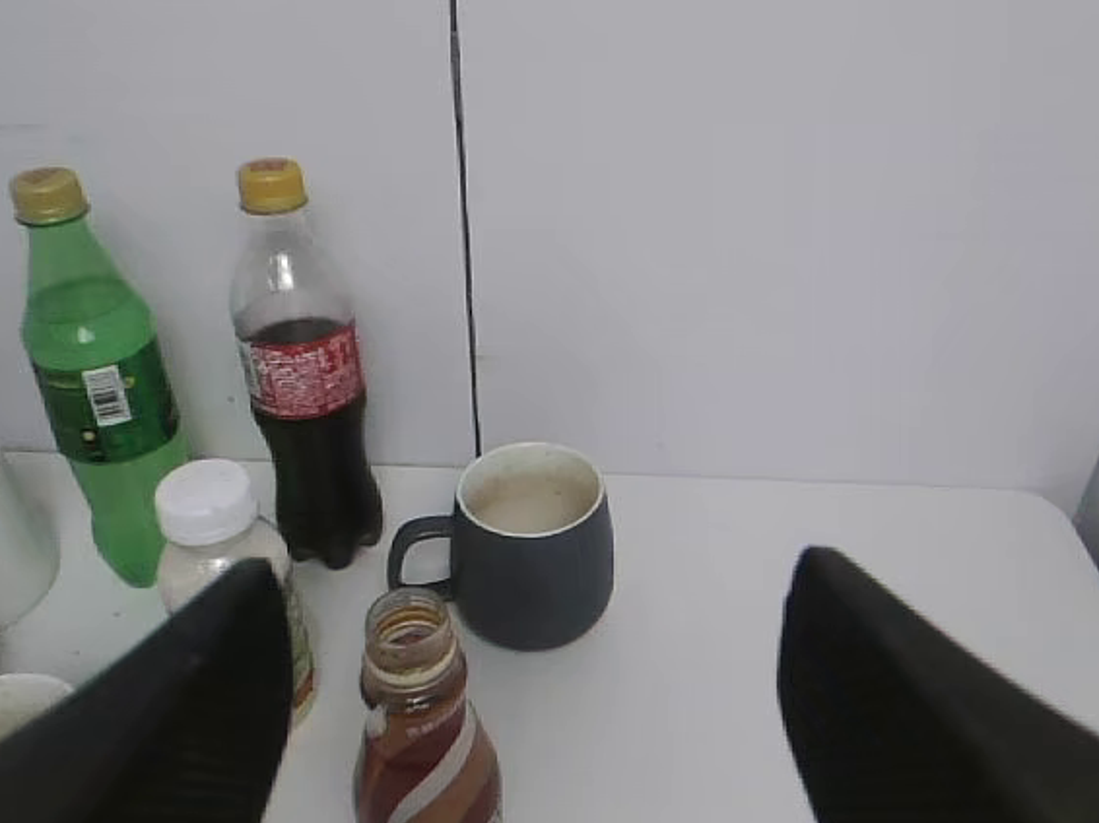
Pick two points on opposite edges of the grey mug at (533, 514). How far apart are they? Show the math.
Physical span ~ 10.9 cm
Opposite edges: (469, 630), (570, 448)
Apparent span = sqrt((570 - 469)**2 + (630 - 448)**2) = 208 px
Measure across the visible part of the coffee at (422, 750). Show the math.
Physical span ~ 5.0 cm
Opposite edges: (360, 750), (496, 750)
Apparent span = 496 - 360 = 136 px
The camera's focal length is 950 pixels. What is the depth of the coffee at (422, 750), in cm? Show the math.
Distance from the camera = focal length * physical span / apparent span = 950 * 5.0 / 136 = 34.9 cm
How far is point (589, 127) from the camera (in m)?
0.495
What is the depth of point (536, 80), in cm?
48.2
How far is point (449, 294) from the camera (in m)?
0.560
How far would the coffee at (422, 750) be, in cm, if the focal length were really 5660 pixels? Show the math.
Distance from the camera = focal length * physical span / apparent span = 5660 * 5.0 / 136 = 208.1 cm
